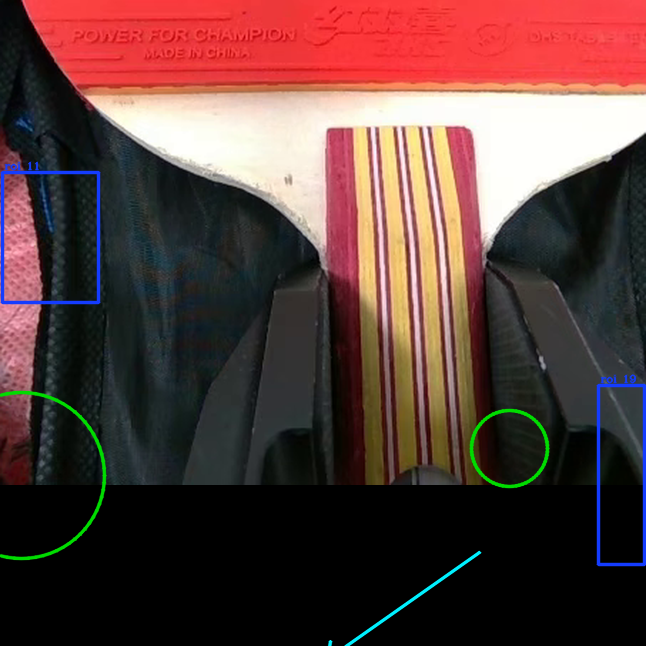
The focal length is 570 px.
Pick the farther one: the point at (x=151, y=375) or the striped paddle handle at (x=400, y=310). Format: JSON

{"estimate": "point at (x=151, y=375)"}

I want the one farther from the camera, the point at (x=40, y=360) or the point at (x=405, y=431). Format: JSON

{"estimate": "point at (x=40, y=360)"}

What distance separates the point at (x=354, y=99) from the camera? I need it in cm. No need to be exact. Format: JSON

{"estimate_cm": 10}

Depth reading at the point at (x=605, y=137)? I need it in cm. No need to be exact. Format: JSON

{"estimate_cm": 10}

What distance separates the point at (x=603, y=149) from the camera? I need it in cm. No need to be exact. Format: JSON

{"estimate_cm": 10}

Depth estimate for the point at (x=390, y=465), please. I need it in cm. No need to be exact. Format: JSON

{"estimate_cm": 8}

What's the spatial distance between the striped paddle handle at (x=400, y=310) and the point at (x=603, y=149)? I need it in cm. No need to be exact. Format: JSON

{"estimate_cm": 5}

